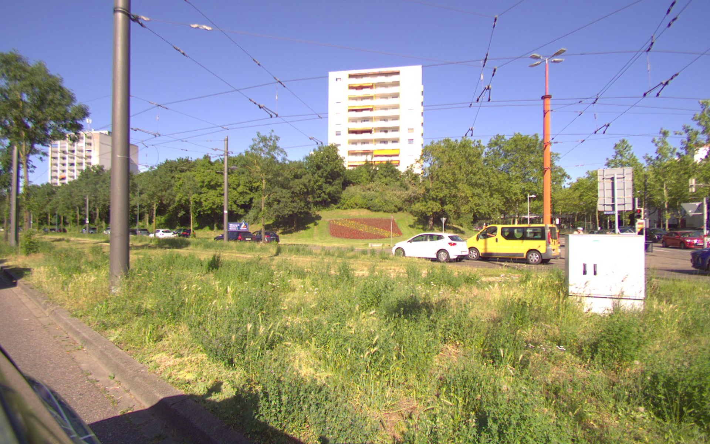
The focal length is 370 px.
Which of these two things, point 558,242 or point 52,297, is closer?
point 52,297

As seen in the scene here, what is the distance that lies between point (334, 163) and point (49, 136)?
40.1 metres

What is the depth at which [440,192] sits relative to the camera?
151 feet

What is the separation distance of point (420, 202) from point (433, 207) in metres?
9.07

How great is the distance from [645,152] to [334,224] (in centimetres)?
4035

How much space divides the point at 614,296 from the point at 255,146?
877 inches

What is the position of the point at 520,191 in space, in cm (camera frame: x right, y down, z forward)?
(3152, -527, 6822)

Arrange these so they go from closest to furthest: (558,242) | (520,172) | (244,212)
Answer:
(558,242) < (244,212) < (520,172)

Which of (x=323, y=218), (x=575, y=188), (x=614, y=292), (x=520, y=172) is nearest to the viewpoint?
(x=614, y=292)

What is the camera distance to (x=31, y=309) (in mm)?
6792

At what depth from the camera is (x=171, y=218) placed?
71.4 metres

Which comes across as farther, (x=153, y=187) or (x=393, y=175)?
(x=393, y=175)

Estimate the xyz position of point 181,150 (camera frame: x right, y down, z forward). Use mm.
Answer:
(-11862, -4807, 26035)

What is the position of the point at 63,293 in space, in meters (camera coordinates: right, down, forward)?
(-5.21, 1.29, 6.72)

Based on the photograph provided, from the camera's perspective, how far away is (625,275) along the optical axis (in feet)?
20.8

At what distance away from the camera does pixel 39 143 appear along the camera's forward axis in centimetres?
1552

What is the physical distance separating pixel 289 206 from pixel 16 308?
36.6 metres

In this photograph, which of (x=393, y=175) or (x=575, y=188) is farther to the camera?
(x=575, y=188)

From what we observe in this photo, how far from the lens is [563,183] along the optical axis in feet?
233

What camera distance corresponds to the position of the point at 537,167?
6828cm

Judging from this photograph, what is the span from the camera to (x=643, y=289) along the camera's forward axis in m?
6.24

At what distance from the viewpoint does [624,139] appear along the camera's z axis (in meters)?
54.0

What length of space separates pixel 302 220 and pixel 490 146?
4410cm
